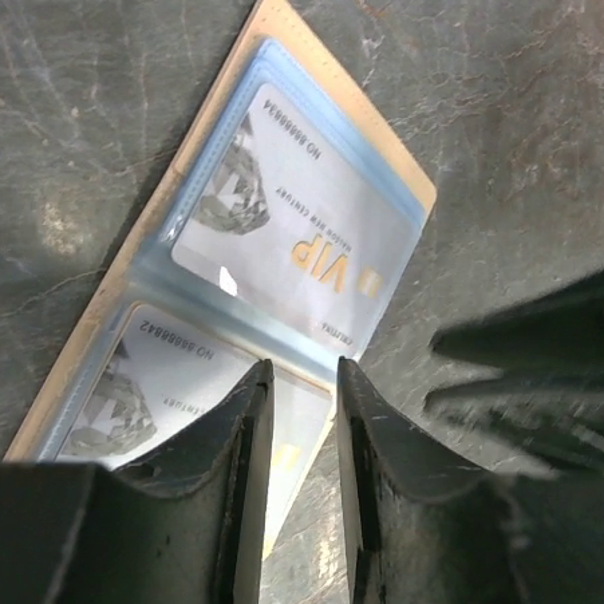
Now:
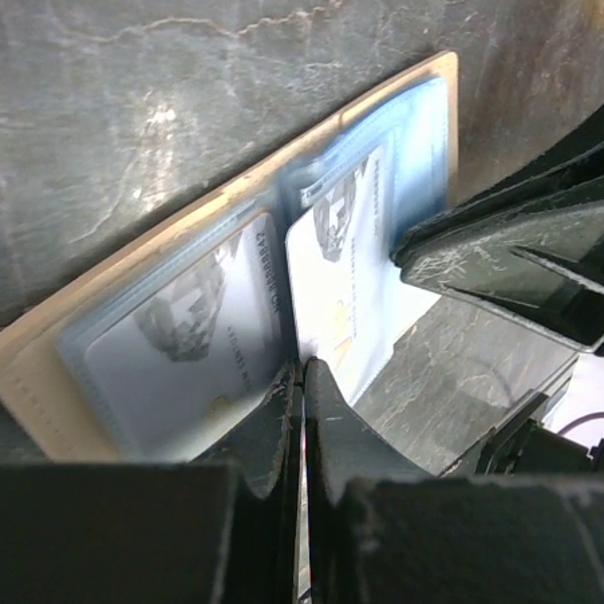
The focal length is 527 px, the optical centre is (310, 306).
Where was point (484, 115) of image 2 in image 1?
[450, 230]
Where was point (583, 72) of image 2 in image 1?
[592, 146]
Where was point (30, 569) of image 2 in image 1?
on the gripper
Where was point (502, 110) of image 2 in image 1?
[476, 217]
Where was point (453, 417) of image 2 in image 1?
hidden
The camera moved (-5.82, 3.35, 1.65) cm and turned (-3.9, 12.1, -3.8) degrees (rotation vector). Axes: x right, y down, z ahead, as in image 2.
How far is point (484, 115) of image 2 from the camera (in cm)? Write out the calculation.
Same point in image 1: (450, 230)
Lens distortion: small
With the camera's turn undone = (450, 230) rotated by (3.9, -12.1, 3.8) degrees = (342, 202)
Parallax in x = 342 - 484 = -142 px
Pixels from centre = 342 - 310 = 32 px
Depth = (focal length * move right - pixels from centre * move ahead) / parallax = (527 * (-5.82) - 32 * 1.65) / (-142) = (-3067.14 - 52.8) / (-142) = -3119.94 / (-142) = 22.0 cm
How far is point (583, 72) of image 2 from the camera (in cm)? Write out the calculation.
Same point in image 1: (592, 146)
Lens distortion: small
With the camera's turn undone = (592, 146) rotated by (3.9, -12.1, 3.8) degrees = (476, 136)
Parallax in x = 476 - 583 = -107 px
Pixels from centre = 476 - 310 = 166 px
Depth = (focal length * move right - pixels from centre * move ahead) / parallax = (527 * (-5.82) - 166 * 1.65) / (-107) = (-3067.14 - 273.9) / (-107) = -3341.04 / (-107) = 31.2 cm
